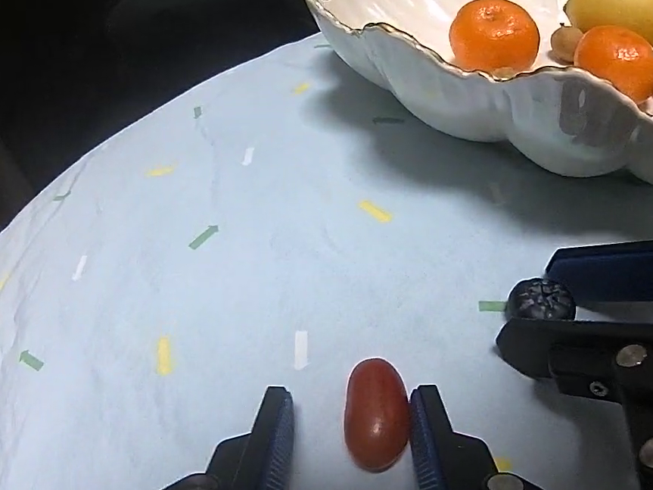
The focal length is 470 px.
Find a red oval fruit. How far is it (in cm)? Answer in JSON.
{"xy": [378, 410], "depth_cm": 11.7}
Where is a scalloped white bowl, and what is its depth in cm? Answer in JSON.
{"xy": [399, 4], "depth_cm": 24.3}
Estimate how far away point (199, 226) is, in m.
0.189
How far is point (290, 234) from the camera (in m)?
0.178
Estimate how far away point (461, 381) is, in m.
0.131
